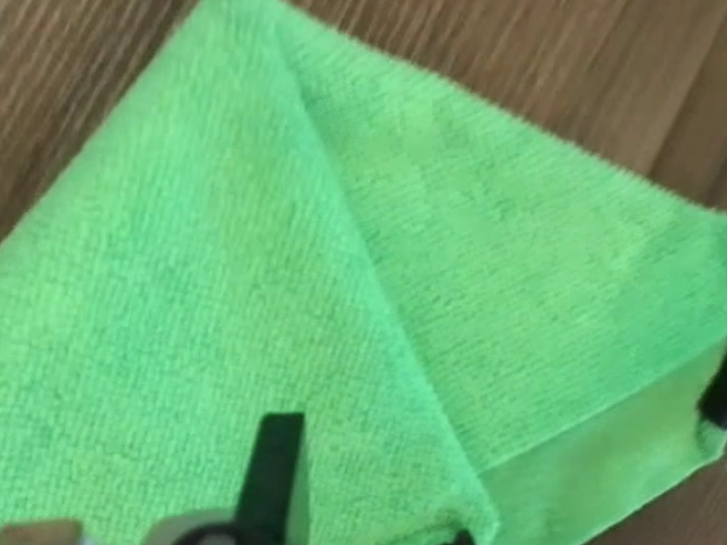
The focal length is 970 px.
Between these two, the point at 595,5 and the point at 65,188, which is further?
the point at 595,5

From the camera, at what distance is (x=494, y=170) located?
24.2 centimetres

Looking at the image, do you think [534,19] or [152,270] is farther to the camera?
[534,19]

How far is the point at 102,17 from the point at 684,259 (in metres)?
0.159

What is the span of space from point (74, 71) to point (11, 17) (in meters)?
0.016

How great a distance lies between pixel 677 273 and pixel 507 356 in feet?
0.175

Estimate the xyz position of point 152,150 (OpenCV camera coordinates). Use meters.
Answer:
(-0.045, -0.026, 0.214)

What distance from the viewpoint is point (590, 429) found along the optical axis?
26.3 centimetres

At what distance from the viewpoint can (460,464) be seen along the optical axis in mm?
243

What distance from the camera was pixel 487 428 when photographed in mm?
247

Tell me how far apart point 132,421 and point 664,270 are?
144 millimetres

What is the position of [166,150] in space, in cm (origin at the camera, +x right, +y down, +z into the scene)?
(-4.3, -2.6, 21.5)

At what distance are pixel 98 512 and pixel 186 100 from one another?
0.309 feet

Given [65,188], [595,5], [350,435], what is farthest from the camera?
[595,5]

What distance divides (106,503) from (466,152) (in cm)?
11.9

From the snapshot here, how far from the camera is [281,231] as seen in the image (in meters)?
0.227

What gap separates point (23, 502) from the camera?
0.213 metres

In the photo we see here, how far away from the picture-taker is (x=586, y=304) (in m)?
0.255

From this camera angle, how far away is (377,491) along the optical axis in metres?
0.236

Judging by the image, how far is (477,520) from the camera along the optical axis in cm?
24.6

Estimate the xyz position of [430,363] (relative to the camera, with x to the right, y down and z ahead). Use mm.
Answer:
(17, 23, 244)

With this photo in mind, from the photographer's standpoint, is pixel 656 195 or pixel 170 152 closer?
pixel 170 152

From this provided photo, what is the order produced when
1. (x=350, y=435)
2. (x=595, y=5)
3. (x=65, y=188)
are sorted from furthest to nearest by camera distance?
(x=595, y=5) > (x=350, y=435) > (x=65, y=188)
